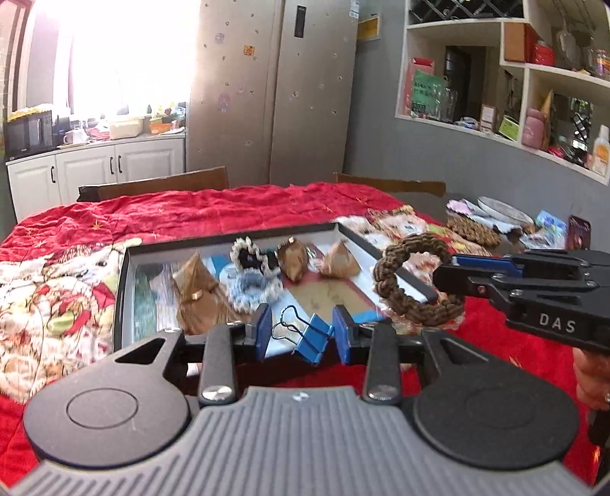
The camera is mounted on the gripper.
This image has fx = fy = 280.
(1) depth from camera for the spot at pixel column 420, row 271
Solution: 15.7 inches
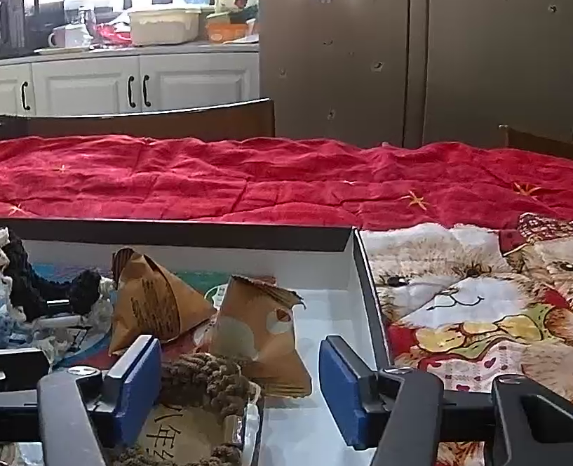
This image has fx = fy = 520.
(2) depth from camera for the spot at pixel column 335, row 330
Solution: 10.6 inches
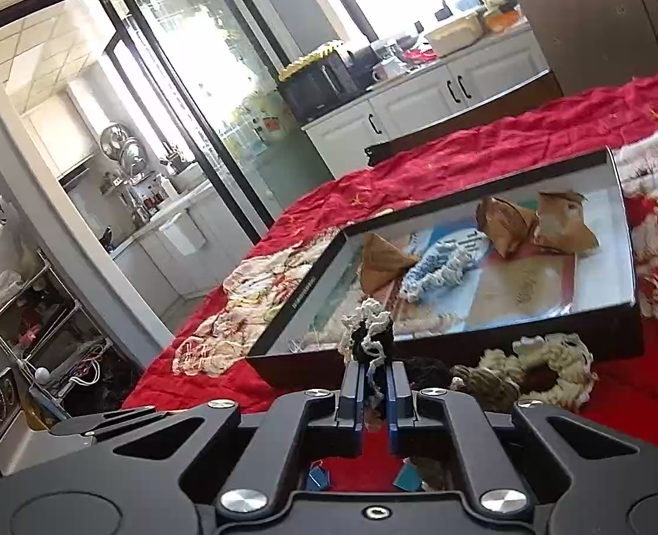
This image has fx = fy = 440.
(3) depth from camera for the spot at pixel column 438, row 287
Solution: 14.0 inches
